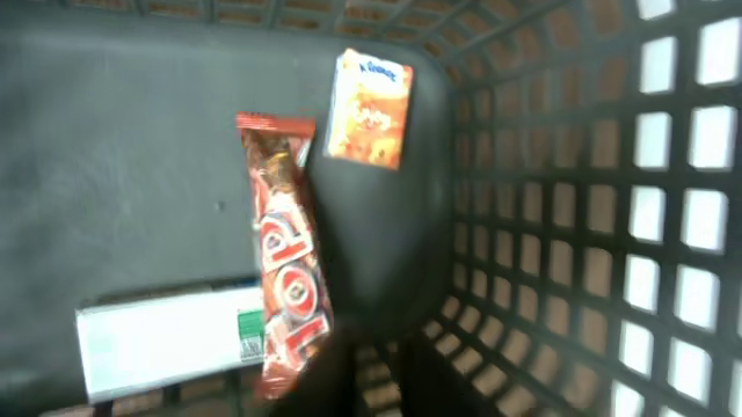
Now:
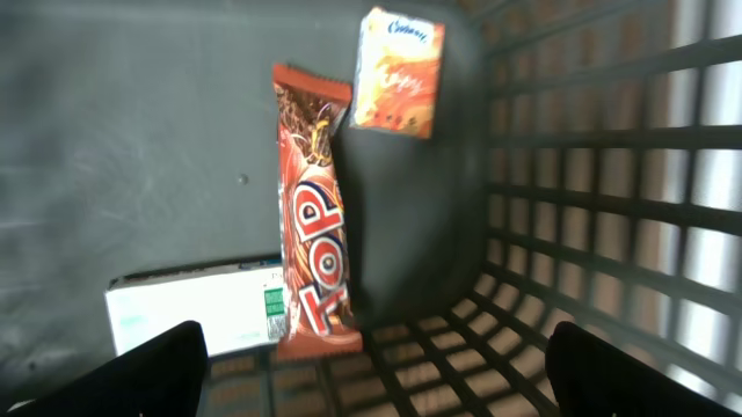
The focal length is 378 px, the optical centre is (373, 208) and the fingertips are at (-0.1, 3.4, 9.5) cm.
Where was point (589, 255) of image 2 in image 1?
[543, 279]
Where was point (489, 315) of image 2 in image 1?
[453, 336]
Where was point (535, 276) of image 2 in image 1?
[495, 298]
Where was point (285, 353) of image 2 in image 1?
[261, 391]
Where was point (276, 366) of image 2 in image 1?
[246, 388]
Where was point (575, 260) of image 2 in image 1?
[530, 283]
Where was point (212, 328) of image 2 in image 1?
[185, 351]
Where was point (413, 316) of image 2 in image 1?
[382, 338]
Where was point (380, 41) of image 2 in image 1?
[354, 78]
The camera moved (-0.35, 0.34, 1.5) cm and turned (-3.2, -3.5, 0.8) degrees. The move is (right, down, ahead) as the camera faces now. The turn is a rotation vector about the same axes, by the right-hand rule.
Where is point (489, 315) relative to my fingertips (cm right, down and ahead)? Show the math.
Same point in image 1: (453, 336)
Lens distortion: small
With the camera's turn undone = (453, 336) rotated by (3.2, 3.5, -0.8) degrees = (478, 313)
Parallax in x = 478 − 489 = -11 px
Pixels from centre = 478 − 373 = 105 px
Depth = (focal length × move right − pixels from centre × move ahead) / parallax = (378 × (-0.35) − 105 × 1.5) / (-11) = (-132.3 − 157.5) / (-11) = -289.8 / (-11) = 26.3 cm
Right of the camera = (x − centre x) × depth / focal length = (489 − 373) × 26.3 / 378 = 8.1 cm
Down from the camera = (y − centre y) × depth / focal length = (315 − 208) × 26.3 / 378 = 7.4 cm
Offset = (right, down, depth) − fingertips = (8.1, 7.4, 26.3) − (-0.1, 3.4, 9.5) = (8.2, 4.0, 16.8) cm
Between the fingers? no
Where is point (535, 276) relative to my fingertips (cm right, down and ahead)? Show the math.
Same point in image 1: (495, 298)
Lens distortion: small
With the camera's turn undone = (495, 298) rotated by (3.2, 3.5, -0.8) degrees = (521, 276)
Parallax in x = 521 − 535 = -14 px
Pixels from centre = 521 − 373 = 148 px
Depth = (focal length × move right − pixels from centre × move ahead) / parallax = (378 × (-0.35) − 148 × 1.5) / (-14) = (-132.3 − 222) / (-14) = -354.3 / (-14) = 25.3 cm
Right of the camera = (x − centre x) × depth / focal length = (535 − 373) × 25.3 / 378 = 10.8 cm
Down from the camera = (y − centre y) × depth / focal length = (276 − 208) × 25.3 / 378 = 4.6 cm
Offset = (right, down, depth) − fingertips = (10.8, 4.6, 25.3) − (-0.1, 3.4, 9.5) = (10.9, 1.2, 15.8) cm
Between the fingers? no
